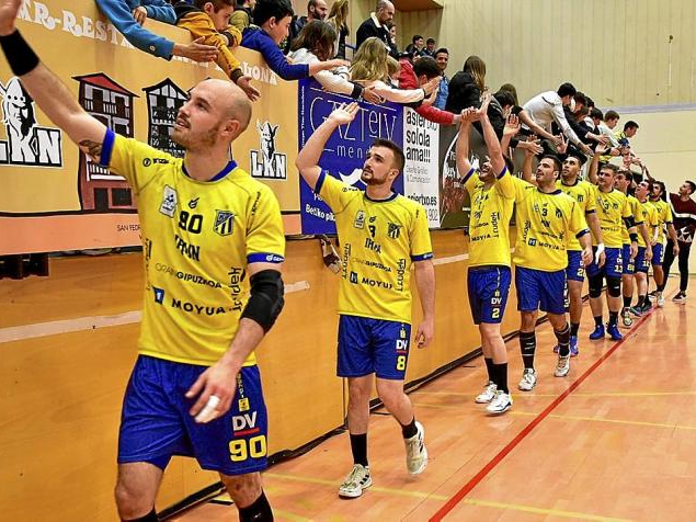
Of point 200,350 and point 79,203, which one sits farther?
point 79,203

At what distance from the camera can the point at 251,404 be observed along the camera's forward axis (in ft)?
9.51

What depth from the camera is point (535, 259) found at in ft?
24.4

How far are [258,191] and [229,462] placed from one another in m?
1.04

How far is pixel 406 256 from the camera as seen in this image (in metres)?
4.66

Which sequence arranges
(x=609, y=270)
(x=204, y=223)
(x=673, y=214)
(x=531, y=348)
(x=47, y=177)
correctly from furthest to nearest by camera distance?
(x=673, y=214) → (x=609, y=270) → (x=531, y=348) → (x=47, y=177) → (x=204, y=223)

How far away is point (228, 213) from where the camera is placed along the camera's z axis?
111 inches

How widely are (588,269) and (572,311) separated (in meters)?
1.20

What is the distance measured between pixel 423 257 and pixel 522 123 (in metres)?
5.76

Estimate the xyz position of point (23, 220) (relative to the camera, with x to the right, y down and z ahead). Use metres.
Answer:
(-1.41, -0.17, 3.22)

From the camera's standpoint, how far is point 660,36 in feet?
61.2

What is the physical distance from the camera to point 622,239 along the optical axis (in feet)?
34.9

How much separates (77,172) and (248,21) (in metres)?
2.43

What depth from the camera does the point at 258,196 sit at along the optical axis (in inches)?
112

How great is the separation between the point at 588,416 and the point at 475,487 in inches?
83.8

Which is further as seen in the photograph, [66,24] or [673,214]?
[673,214]

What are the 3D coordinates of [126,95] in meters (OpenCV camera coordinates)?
(-1.13, -0.84, 3.78)

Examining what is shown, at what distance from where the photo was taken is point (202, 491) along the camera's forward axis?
449 centimetres

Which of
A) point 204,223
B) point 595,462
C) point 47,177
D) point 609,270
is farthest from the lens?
point 609,270

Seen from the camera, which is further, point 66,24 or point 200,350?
point 66,24

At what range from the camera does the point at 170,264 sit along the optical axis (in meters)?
2.83

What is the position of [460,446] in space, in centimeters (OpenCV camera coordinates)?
(85, 140, 556)

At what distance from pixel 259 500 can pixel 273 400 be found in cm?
224
